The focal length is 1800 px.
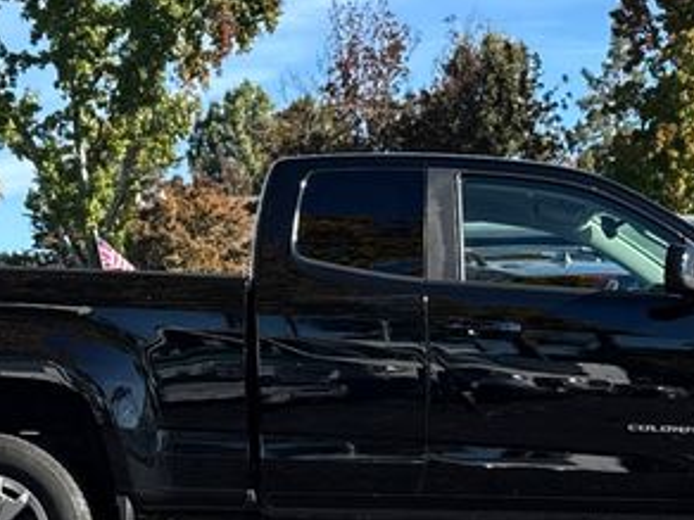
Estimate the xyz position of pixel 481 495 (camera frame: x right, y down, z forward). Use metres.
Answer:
(0.55, 0.96, 7.31)

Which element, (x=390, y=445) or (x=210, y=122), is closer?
(x=390, y=445)

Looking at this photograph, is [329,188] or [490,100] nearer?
[329,188]

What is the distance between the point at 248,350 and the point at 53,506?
3.32 feet

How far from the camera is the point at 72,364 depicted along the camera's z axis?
7.32 meters

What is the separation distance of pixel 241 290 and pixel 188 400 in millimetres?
497

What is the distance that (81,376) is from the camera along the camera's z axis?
7.32 meters

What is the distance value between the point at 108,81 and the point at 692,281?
3829 centimetres

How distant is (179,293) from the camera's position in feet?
24.3

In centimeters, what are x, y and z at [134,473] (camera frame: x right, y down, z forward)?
(-87, 88, 738)

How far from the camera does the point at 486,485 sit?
7304 mm

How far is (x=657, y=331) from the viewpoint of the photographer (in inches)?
289

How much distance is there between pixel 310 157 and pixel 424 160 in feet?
1.68

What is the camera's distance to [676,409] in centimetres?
730

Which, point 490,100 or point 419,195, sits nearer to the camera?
point 419,195

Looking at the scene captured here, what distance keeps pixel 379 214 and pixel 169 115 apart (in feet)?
123

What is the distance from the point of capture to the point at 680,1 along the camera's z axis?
40.6 meters

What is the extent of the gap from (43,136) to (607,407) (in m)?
38.7

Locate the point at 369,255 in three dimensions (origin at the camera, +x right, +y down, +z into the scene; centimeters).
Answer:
(9, -2, 757)

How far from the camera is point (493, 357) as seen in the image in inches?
288

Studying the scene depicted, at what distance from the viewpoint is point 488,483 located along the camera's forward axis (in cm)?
730
